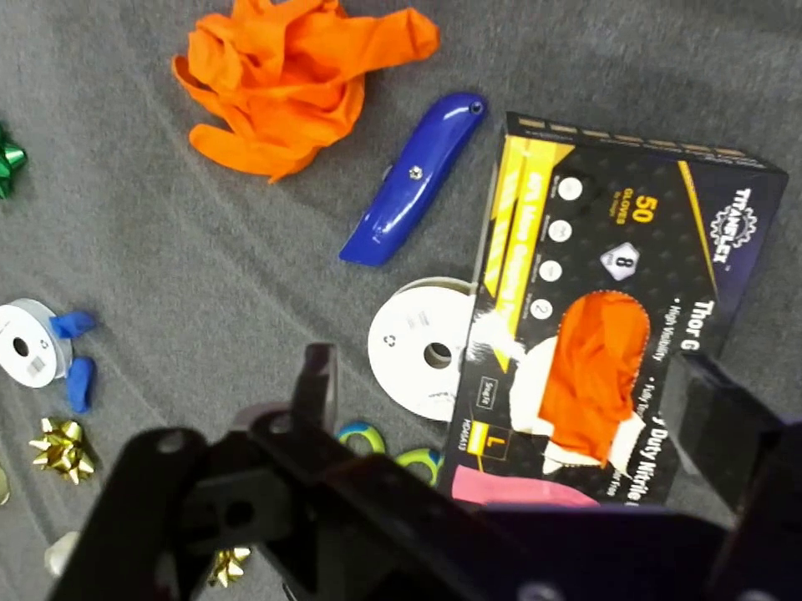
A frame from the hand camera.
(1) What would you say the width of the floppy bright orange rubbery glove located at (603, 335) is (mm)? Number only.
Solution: 43
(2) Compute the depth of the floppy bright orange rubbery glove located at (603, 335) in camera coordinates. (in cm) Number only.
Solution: 31.4
